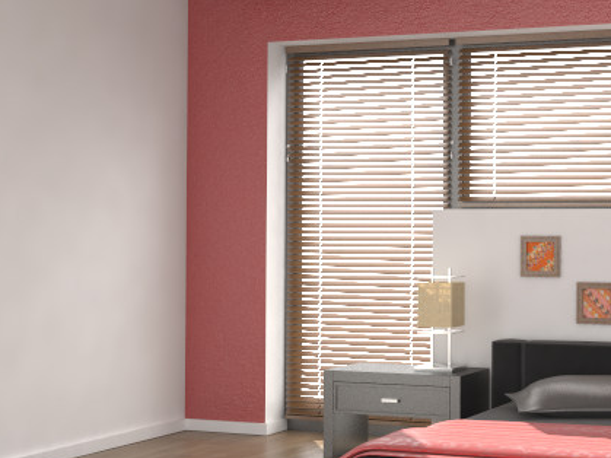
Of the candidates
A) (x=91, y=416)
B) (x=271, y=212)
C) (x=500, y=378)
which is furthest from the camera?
(x=271, y=212)

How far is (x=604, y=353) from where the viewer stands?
584 cm

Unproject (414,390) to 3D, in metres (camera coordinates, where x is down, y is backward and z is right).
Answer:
(0.75, -6.01, 0.51)

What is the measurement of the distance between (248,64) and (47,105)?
1.27 meters

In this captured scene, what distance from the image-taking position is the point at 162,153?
23.1 feet

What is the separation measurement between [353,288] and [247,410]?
0.87 meters

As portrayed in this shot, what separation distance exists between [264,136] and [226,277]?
2.61ft

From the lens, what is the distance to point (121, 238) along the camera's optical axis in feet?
22.1

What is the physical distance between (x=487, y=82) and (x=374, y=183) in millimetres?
843

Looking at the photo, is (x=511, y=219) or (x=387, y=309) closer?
(x=511, y=219)

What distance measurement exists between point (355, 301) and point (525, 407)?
1812mm

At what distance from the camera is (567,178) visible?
6396mm

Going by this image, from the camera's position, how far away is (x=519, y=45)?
6.55m

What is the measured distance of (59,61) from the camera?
629 centimetres

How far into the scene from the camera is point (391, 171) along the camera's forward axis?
6.87 m

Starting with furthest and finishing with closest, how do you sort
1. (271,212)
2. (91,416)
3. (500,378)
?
(271,212) > (91,416) > (500,378)

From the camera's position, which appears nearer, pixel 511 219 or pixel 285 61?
pixel 511 219

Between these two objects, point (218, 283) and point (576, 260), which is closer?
point (576, 260)

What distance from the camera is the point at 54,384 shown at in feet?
20.6

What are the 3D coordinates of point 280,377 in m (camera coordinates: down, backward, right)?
(0.81, -7.15, -0.13)

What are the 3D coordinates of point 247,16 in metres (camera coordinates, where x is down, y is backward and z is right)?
(-1.15, -7.07, -0.31)

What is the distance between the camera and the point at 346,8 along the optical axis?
6.79 meters

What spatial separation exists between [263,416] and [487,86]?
2.12 metres
